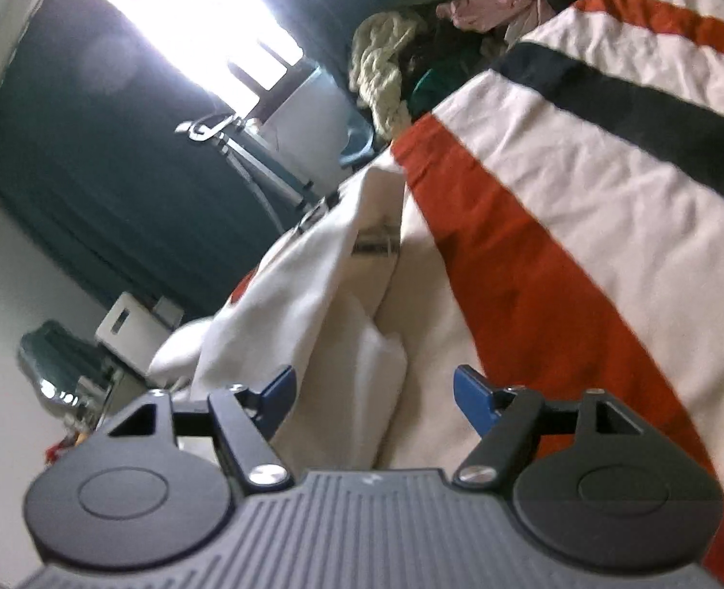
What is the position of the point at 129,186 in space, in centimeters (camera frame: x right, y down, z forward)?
(-120.3, -54.5, 151.9)

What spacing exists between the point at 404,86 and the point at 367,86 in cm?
15.8

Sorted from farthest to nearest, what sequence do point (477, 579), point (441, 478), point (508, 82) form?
1. point (508, 82)
2. point (441, 478)
3. point (477, 579)

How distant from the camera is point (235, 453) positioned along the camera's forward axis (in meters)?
0.064

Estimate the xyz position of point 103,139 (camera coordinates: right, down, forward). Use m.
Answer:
(-1.318, -0.772, 1.356)

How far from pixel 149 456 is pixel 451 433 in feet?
0.602

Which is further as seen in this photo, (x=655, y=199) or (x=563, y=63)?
(x=563, y=63)

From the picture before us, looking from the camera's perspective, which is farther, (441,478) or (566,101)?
(566,101)

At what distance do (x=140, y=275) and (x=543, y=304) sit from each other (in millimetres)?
2118

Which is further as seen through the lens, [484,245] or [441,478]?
[484,245]

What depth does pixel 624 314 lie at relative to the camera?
0.160m

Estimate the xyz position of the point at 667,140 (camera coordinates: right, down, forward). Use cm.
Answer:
(24.2, -12.2, 18.9)

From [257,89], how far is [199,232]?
2.550ft

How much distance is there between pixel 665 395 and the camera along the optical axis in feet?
0.388

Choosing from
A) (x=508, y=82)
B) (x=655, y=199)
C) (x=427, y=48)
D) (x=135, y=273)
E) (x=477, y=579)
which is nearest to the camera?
(x=477, y=579)

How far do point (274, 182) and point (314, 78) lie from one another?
0.507 meters

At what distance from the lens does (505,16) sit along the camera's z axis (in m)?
0.815

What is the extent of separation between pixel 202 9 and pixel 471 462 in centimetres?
191.8

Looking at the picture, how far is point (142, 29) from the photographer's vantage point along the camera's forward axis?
1.124 metres

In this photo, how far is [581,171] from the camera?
249 millimetres

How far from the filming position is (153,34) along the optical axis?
1174 mm

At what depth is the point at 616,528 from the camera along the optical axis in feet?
0.118

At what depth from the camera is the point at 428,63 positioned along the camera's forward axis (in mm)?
995
